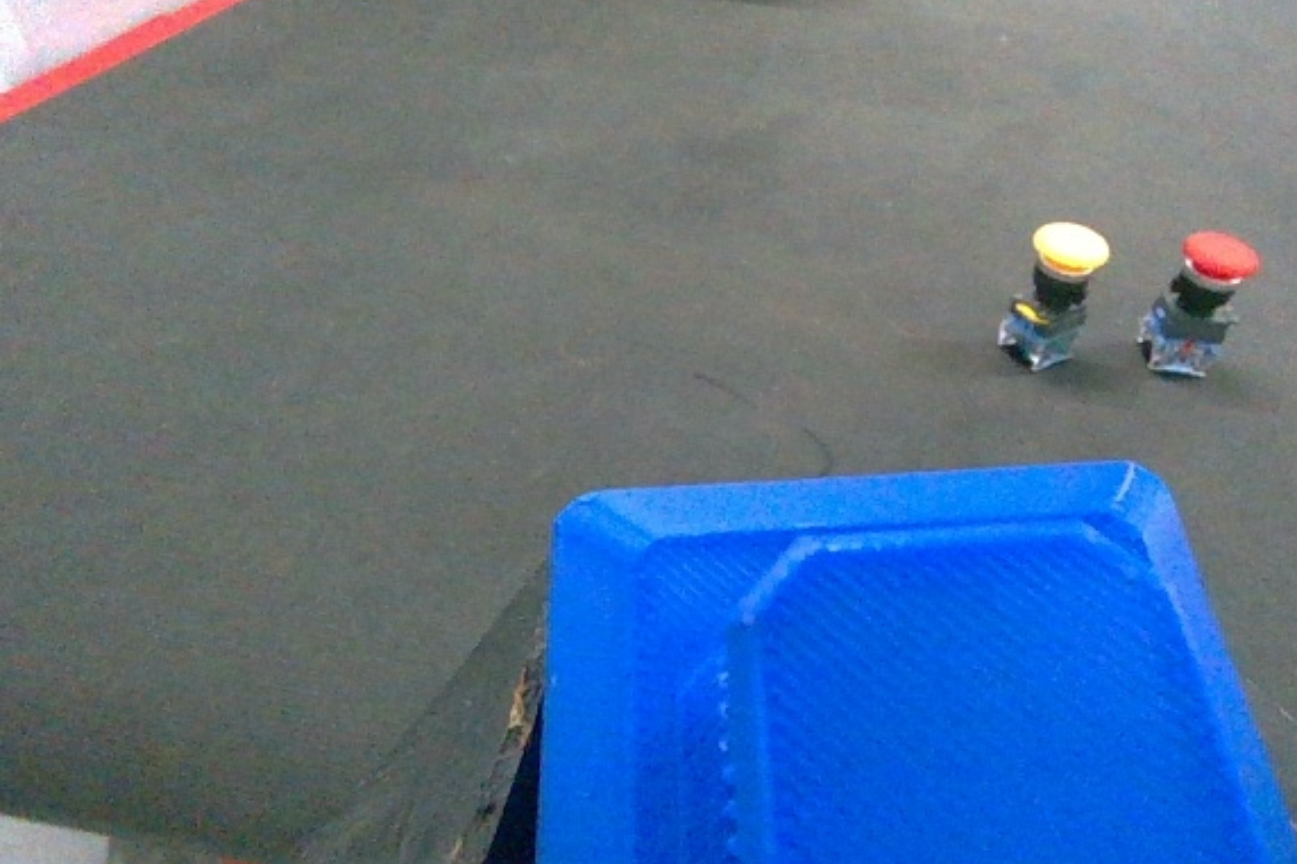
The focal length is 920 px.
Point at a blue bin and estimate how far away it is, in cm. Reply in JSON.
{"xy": [923, 674], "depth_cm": 6.1}
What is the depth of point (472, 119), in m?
0.730
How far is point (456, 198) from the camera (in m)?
0.628
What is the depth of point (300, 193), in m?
0.619
